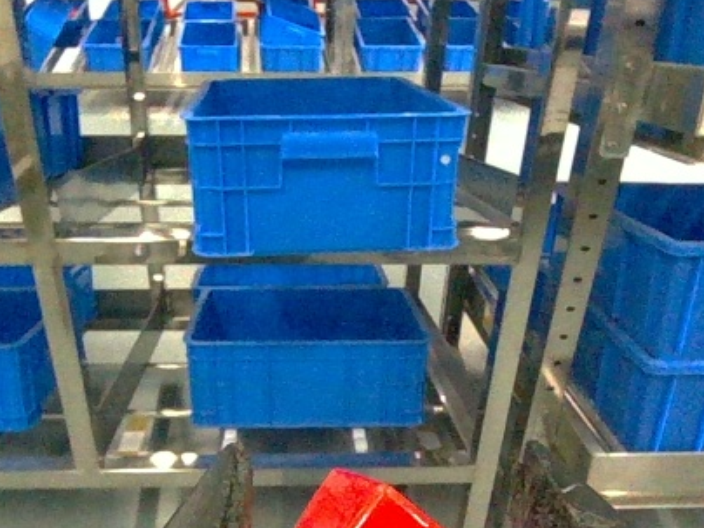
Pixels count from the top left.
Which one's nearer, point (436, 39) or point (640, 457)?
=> Point (640, 457)
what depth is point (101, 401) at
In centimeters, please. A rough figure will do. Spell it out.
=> One hundred twenty-two centimetres
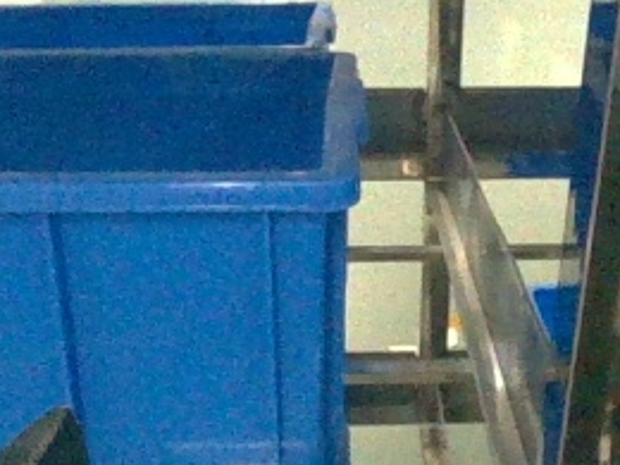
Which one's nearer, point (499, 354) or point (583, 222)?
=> Point (583, 222)
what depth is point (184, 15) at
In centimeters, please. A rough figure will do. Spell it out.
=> One hundred five centimetres
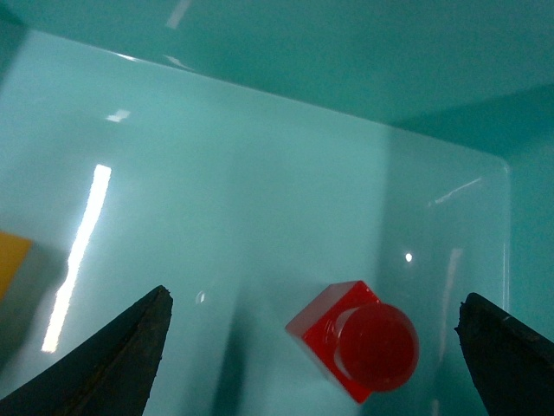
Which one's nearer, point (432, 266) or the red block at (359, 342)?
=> The red block at (359, 342)
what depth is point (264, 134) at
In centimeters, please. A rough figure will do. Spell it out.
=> Eighteen centimetres
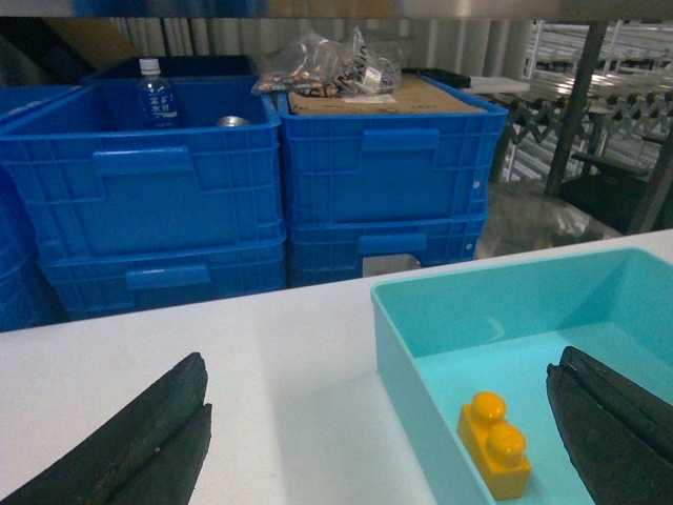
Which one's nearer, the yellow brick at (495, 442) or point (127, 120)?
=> The yellow brick at (495, 442)
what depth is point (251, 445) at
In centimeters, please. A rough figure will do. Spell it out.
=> Thirty-six centimetres
